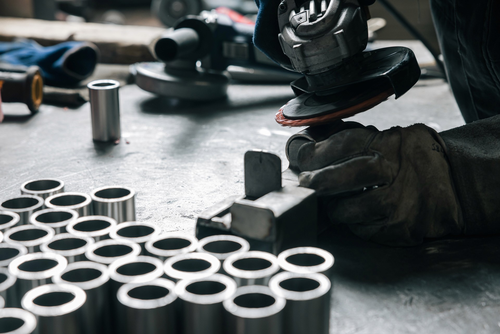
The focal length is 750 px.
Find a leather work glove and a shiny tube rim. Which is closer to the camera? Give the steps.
Leather work glove: pixel (384, 182), depth ≈ 56.8 cm
Shiny tube rim: pixel (54, 309), depth ≈ 43.8 cm
Depths: 43.8 < 56.8
Closer: shiny tube rim
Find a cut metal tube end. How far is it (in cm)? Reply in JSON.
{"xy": [251, 267], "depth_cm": 49.6}
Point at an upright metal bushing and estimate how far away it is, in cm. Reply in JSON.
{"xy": [105, 110], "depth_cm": 87.2}
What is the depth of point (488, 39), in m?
0.646
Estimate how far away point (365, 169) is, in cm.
56.2
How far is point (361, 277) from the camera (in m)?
0.539
